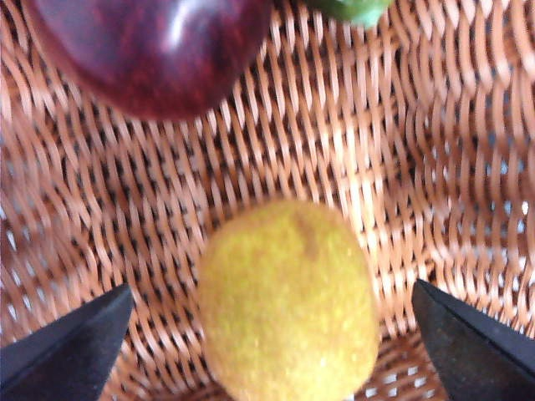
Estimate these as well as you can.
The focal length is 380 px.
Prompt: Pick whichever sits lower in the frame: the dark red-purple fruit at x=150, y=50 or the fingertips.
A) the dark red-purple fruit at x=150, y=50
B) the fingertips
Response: B

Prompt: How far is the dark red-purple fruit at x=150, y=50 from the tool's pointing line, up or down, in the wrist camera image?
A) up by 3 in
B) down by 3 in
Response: A

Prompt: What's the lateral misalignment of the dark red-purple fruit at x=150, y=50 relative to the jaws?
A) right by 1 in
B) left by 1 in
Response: B

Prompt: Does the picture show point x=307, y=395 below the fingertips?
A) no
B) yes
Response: B

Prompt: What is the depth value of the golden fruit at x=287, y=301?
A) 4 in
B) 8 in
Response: A

